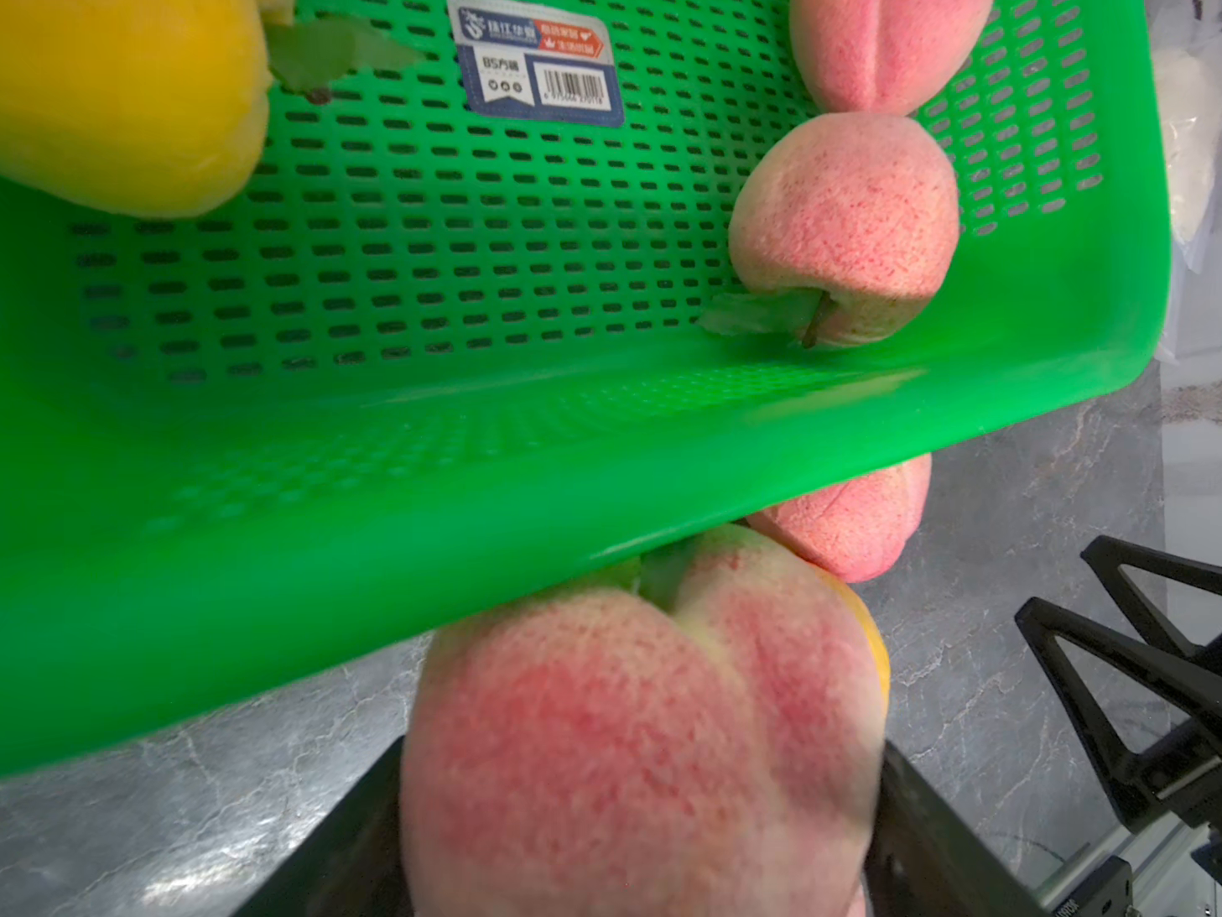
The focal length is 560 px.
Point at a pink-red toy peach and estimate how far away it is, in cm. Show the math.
Pixel: (887, 13)
Edge pixels: (791, 33), (980, 33)
Size in pixels = 980 - 791 = 189 px
Actual size ~ 6.8 cm
Depth = focal length * actual size / size in pixels = 560 * 6.8 / 189 = 20.1 cm
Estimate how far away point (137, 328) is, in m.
0.130
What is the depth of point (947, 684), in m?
0.319
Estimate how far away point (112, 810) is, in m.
0.134
